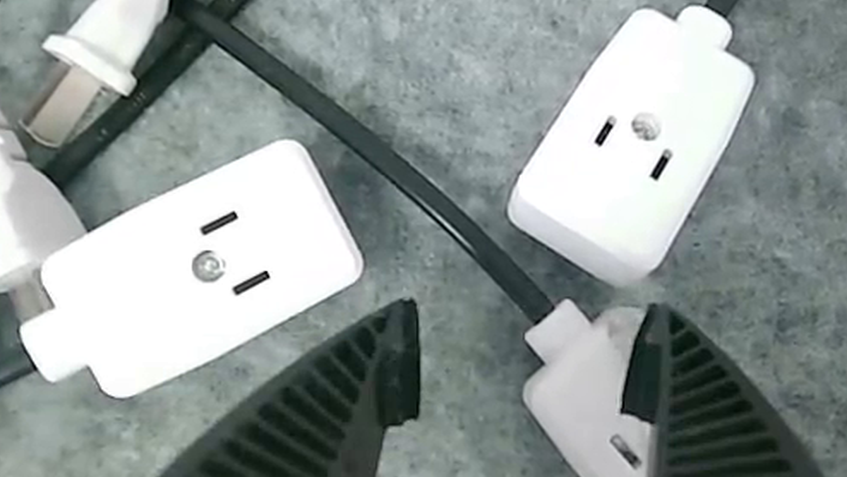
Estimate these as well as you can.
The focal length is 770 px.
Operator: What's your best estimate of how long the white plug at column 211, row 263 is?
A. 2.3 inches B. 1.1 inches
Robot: A
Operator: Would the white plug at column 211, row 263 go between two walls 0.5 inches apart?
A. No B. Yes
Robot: A
